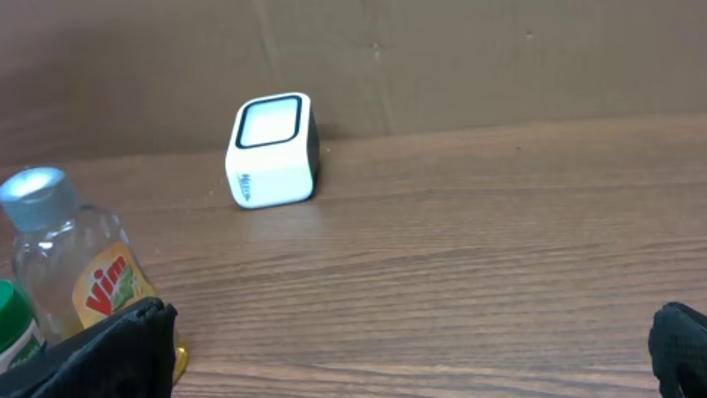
Q1. Is the gripper to the left of the bottle at [77, 269] in the image? Return JSON.
A1. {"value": false}

Q2. What's the remaining forward stroke to the bottle at [77, 269]? Give it in centimetres. Return JSON.
A2. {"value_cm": 14.2}

